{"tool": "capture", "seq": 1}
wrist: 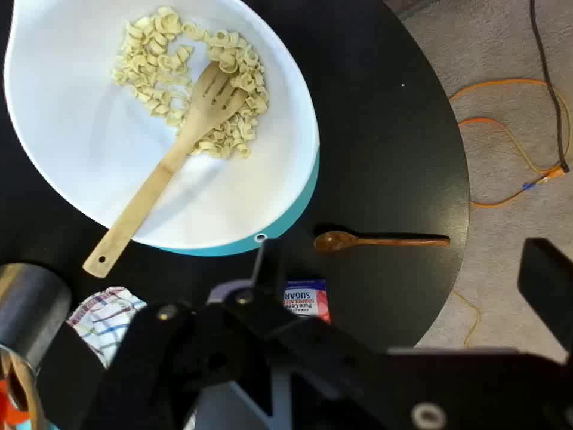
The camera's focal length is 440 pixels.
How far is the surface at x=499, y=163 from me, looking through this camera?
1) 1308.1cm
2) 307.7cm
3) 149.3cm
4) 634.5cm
3) 149.3cm
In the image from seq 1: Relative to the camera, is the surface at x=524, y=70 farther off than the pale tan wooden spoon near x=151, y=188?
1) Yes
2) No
1) Yes
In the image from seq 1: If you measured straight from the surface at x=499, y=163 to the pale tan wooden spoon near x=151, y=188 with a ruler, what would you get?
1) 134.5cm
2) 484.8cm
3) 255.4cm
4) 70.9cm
1) 134.5cm
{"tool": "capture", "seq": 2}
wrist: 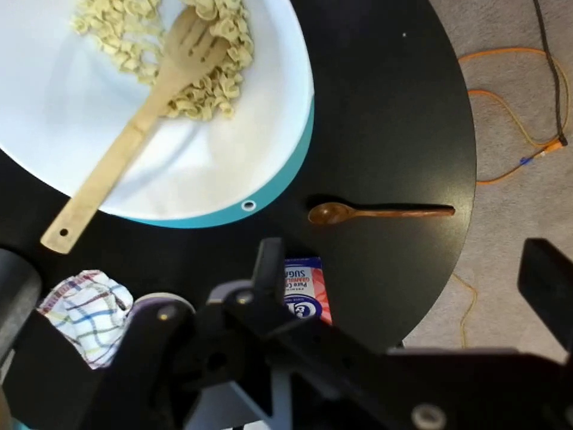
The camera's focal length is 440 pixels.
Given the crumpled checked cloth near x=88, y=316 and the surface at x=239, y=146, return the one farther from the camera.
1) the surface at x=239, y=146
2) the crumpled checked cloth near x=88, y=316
2) the crumpled checked cloth near x=88, y=316
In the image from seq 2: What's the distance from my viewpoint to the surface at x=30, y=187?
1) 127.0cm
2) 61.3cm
2) 61.3cm
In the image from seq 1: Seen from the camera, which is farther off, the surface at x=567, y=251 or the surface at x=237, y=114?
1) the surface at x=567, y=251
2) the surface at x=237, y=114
1) the surface at x=567, y=251
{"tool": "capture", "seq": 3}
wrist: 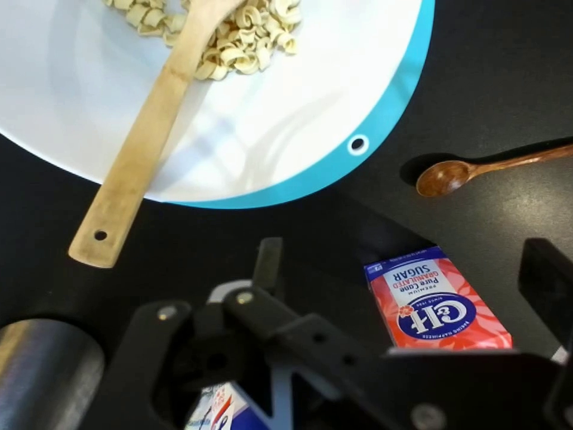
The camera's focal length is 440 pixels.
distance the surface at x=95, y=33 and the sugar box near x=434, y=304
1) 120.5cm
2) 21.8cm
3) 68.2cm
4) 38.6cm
4) 38.6cm
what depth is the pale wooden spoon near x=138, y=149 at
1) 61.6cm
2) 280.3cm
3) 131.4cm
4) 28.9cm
4) 28.9cm
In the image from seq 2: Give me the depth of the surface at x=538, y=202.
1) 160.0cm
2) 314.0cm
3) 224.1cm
1) 160.0cm
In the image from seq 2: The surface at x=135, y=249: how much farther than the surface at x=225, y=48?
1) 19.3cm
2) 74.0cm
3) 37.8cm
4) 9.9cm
1) 19.3cm
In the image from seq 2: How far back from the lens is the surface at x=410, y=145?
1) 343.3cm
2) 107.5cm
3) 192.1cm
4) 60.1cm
4) 60.1cm
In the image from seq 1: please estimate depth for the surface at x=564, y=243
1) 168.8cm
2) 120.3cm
1) 168.8cm
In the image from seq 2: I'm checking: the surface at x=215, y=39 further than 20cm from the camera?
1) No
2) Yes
2) Yes
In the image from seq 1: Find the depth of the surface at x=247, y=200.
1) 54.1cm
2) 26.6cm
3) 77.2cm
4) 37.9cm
1) 54.1cm
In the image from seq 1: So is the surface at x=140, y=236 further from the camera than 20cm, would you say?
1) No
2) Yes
2) Yes
